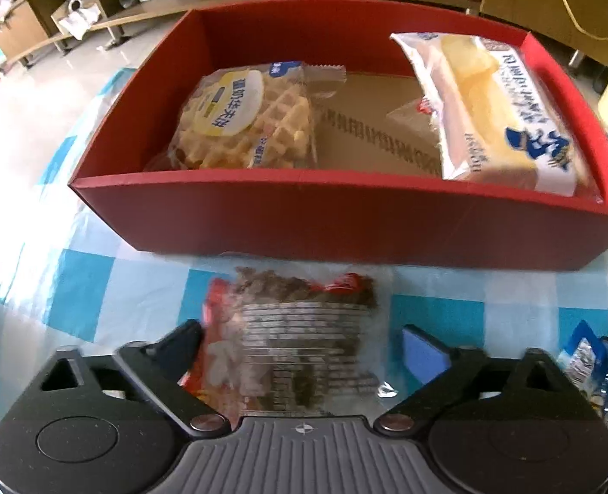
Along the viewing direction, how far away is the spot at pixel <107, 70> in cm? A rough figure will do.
The spot at pixel <107, 70> sits about 75 centimeters away.
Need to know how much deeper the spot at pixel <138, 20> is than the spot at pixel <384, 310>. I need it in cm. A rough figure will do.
Around 66 centimeters, I think.
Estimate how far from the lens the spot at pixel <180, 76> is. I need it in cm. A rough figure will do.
The camera is 19 centimeters from the spot at pixel <180, 76>.
